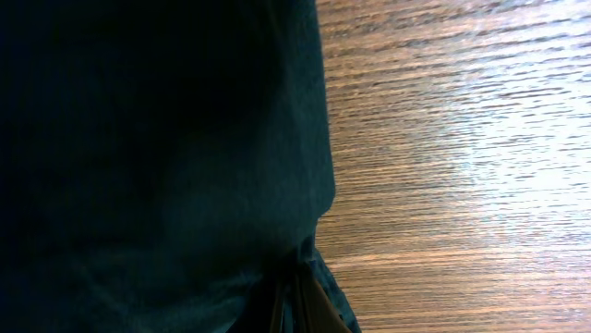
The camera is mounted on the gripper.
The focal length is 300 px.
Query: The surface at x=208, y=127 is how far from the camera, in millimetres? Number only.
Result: 66
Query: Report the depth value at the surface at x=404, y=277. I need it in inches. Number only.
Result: 3.8
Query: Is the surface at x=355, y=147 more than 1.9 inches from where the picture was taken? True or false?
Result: true
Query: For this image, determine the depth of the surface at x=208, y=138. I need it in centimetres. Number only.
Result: 6.8
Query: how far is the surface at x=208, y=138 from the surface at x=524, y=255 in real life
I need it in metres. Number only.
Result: 0.096
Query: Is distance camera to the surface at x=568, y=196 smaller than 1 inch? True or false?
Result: false
